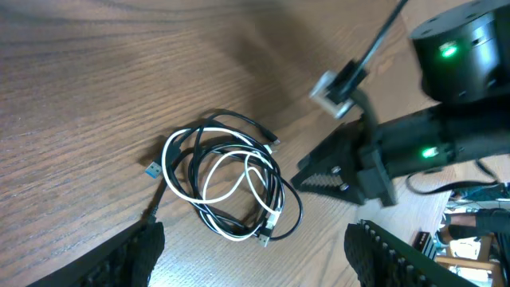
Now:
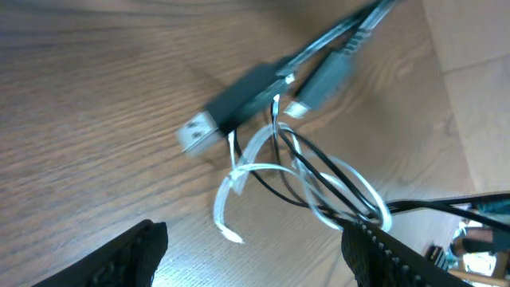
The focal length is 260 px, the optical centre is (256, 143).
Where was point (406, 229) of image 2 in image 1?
[393, 218]
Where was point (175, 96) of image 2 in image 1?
[170, 98]
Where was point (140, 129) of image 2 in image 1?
[138, 132]
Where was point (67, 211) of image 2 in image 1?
[72, 214]
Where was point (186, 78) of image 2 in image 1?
[179, 81]
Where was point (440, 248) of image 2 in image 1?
[427, 233]
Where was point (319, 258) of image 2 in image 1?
[315, 249]
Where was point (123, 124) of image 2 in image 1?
[122, 128]
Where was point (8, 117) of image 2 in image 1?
[9, 125]
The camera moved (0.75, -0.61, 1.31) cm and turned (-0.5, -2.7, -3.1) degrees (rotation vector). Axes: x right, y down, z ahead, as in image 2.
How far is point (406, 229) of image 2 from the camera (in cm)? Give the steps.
Match in image 1: (393, 218)
Lens distortion: small
Without the rotation = (393, 218) rotated by (0.5, 2.7, 3.1) degrees = (404, 225)
Parallax in y = 225 - 229 = -4 px, too small to triangulate
Estimated depth ≈ 53.2 cm
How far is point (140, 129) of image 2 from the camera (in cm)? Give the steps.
Match in image 1: (138, 132)
Lens distortion: small
Without the rotation = (138, 132) rotated by (0.5, 2.7, 3.1) degrees = (153, 124)
Parallax in x = 153 - 140 = 13 px
Pixels from centre = 153 - 256 = -103 px
Depth = (focal length · move right - pixels from centre · move ahead) / parallax = (260 · 0.75 - (-103) · 1.31) / 13 = (195 - (-134.93)) / 13 = 329.93 / 13 = 25.4 cm
